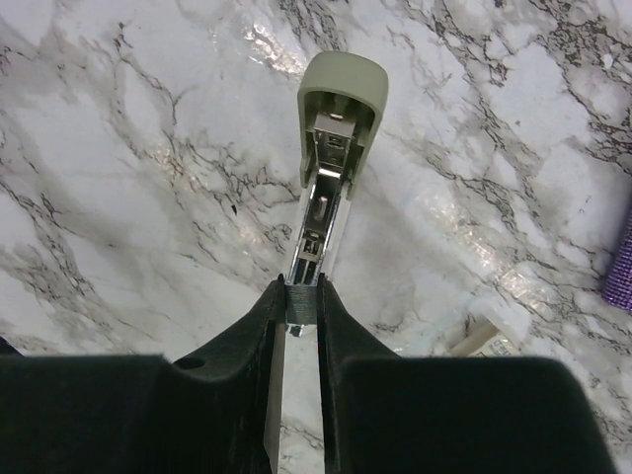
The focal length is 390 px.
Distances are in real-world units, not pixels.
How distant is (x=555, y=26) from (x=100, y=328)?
33.7 centimetres

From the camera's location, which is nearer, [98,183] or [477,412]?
[477,412]

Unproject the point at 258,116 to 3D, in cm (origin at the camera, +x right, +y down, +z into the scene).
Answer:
(-3.6, -7.3, 23.1)

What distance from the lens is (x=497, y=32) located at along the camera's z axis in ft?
0.696

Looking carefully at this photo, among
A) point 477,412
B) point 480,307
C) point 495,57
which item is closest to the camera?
point 477,412

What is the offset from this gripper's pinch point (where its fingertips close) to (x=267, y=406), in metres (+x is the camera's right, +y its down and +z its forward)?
(-0.005, 0.017, -0.064)

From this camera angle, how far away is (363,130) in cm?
13.5

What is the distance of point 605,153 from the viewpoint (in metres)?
0.220

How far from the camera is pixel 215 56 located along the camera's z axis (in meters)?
0.226

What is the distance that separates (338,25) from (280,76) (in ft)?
0.141

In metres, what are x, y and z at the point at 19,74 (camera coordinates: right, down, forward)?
(-0.185, -0.102, 0.237)

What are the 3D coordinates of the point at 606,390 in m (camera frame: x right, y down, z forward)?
(0.185, 0.097, 0.246)

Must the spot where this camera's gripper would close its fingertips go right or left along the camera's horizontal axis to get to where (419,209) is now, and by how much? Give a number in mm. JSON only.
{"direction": "right", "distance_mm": 67}

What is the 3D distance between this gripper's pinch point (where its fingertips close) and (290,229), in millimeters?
97

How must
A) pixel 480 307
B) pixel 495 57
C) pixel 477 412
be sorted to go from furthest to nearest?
pixel 480 307, pixel 495 57, pixel 477 412

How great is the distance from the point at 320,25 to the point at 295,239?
0.125 metres

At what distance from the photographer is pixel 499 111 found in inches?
8.66

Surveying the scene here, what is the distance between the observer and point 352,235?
240 millimetres

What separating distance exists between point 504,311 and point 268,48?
214mm

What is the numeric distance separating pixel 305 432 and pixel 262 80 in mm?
232

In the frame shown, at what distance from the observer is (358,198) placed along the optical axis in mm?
235

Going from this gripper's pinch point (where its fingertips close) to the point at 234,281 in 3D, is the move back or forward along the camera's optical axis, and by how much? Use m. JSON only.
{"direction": "forward", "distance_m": 0.102}

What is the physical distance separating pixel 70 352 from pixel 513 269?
302 millimetres

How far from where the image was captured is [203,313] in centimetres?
25.7

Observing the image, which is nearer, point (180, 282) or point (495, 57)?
point (495, 57)

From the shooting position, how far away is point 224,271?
251 millimetres

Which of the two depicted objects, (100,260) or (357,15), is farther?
(100,260)
